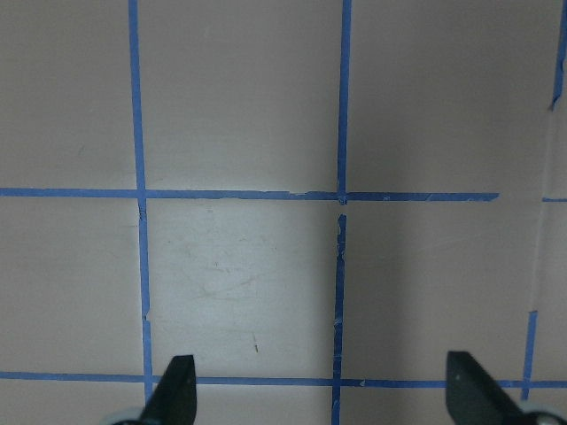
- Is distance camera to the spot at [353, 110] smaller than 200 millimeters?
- no
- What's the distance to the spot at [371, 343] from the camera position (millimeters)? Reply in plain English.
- Seen from the camera, the spot at [371, 343] lies at a depth of 517 millimeters.
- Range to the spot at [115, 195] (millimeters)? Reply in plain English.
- The spot at [115, 195] lies at roughly 493 millimeters from the camera.
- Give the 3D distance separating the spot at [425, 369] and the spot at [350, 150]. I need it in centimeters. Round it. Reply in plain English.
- The spot at [425, 369] and the spot at [350, 150] are 29 centimeters apart.
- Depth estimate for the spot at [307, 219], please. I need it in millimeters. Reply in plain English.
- The distance between the lens and the spot at [307, 219] is 495 millimeters.
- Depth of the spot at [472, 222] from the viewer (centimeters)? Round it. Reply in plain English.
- From the viewpoint of this photo, the spot at [472, 222] is 49 centimeters away.
